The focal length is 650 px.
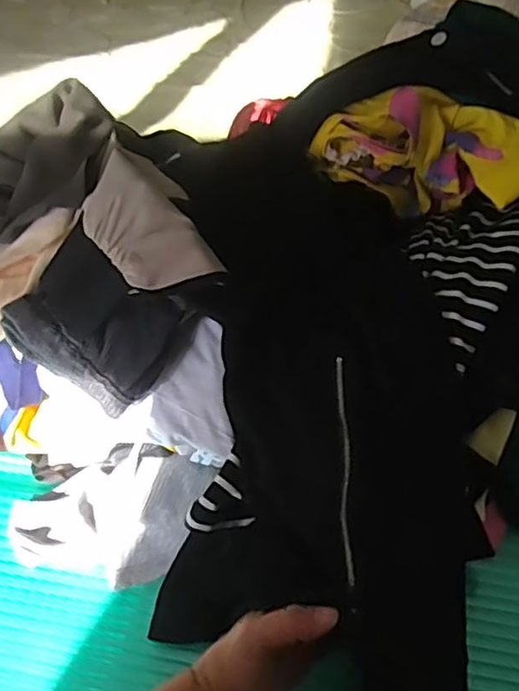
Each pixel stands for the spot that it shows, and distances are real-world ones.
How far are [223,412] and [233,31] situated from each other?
1065mm

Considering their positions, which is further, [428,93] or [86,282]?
[428,93]

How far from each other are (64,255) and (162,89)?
2.623 feet

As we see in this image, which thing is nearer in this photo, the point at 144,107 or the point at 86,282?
the point at 86,282

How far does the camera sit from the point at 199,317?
1.767 ft

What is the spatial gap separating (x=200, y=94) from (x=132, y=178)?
790 mm

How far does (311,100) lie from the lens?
2.011 ft

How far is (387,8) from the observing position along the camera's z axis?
4.264 ft

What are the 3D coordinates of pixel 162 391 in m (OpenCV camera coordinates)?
(-0.077, 0.036, 0.516)

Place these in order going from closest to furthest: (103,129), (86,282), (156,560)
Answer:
(86,282)
(156,560)
(103,129)

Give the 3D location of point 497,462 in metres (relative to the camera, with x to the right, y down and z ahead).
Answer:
(0.204, 0.100, 0.559)

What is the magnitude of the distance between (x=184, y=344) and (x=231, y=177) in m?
0.166

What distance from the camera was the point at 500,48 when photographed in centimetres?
57.1

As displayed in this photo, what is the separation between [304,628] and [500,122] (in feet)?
1.491

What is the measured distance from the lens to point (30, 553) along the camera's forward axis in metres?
0.584

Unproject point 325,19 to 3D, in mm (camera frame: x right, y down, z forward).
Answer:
(135, -666, 1292)

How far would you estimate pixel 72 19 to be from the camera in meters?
1.407

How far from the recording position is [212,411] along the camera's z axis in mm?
512

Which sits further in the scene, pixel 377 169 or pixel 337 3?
pixel 337 3

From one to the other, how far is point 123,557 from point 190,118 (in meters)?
0.815

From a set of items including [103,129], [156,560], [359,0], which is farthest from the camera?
[359,0]

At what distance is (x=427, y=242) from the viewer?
584 mm

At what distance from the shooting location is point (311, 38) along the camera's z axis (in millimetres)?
1251
